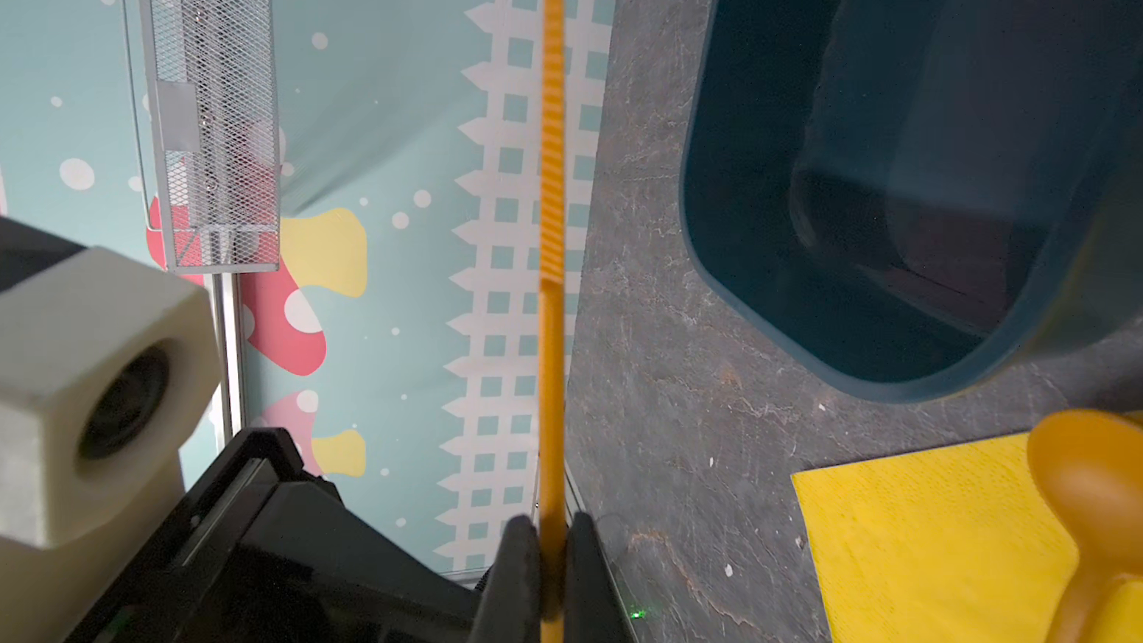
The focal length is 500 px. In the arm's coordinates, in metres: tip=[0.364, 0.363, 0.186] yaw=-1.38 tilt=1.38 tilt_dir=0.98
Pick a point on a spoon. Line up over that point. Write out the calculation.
Spoon: at (1137, 502)
Going straight down, the gripper lands at: (547, 550)
Offset right in the image ~ 0.010 m
Offset up in the image ~ 0.003 m
Image right, in the arm's axes = (cos(yaw), sin(yaw)) = (cos(-1.38), sin(-1.38)) = (0.190, -0.982)
Image up, in the arm's axes = (-sin(yaw), cos(yaw)) = (0.982, 0.190)
Move = offset right * image right + offset up * image up = 0.010 * (0.190, -0.982) + 0.003 * (0.982, 0.190) = (0.005, -0.009) m
New position = tip + move = (0.364, 0.363) + (0.005, -0.009) = (0.369, 0.354) m
Distance to move = sqrt(0.005**2 + (-0.009)**2) = 0.010 m
Lined up already (within 0.02 m)? 0.010 < 0.02, so yes
